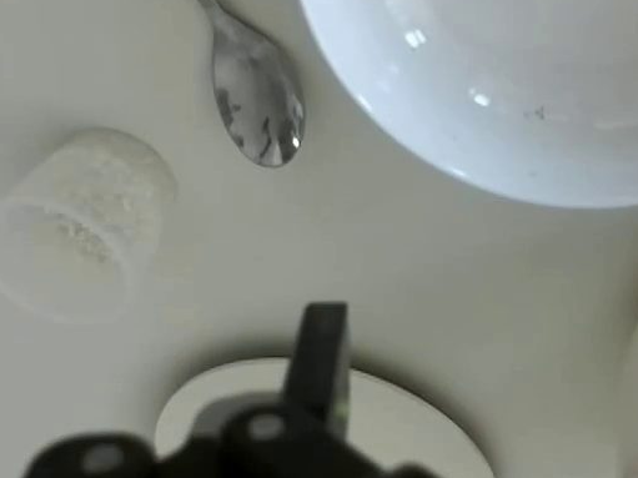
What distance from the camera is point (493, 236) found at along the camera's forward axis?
401 mm

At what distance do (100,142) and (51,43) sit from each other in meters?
0.047

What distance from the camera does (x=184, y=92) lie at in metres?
0.405

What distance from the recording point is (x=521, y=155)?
0.328 m

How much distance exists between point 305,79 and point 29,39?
0.124 metres

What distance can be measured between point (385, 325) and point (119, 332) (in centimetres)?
15.5

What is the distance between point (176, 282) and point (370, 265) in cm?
10.8

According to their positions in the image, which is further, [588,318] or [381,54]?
[588,318]

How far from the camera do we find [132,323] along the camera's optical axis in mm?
510

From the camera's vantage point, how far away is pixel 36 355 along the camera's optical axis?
0.553 meters

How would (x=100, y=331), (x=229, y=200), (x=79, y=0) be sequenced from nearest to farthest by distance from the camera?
(x=79, y=0)
(x=229, y=200)
(x=100, y=331)

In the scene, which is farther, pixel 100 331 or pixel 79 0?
pixel 100 331

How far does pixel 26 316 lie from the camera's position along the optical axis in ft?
1.747

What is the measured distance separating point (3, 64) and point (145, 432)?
24.6cm

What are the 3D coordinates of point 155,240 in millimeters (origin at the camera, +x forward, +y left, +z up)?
(425, 73, -1)

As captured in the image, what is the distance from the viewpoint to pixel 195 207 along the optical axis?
444 millimetres

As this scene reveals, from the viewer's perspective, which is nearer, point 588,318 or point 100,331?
point 588,318

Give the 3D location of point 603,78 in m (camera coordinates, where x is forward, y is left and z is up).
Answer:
(0.333, -0.106, 0.060)

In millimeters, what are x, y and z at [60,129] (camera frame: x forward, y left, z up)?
(438, 118, 51)

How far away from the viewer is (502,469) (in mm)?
498

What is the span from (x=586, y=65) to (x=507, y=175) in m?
0.054

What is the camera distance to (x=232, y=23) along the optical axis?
0.370m

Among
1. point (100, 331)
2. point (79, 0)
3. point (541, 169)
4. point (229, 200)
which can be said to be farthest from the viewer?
point (100, 331)
